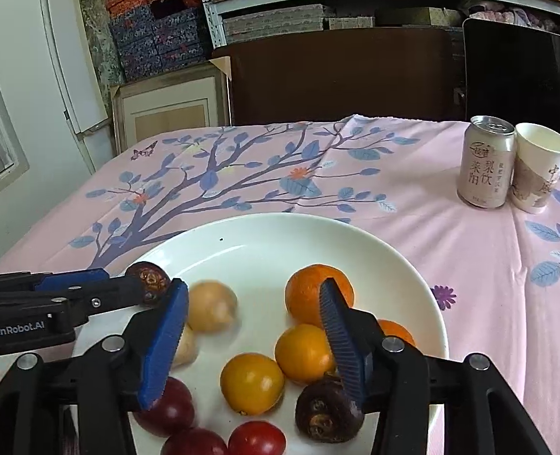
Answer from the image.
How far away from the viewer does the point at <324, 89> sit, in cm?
101.0
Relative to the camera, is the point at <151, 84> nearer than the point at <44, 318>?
Nope.
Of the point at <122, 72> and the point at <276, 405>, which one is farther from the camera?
point at <122, 72>
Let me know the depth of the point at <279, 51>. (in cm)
98.2
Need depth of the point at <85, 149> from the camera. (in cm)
123.0
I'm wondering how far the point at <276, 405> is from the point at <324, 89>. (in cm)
104.4
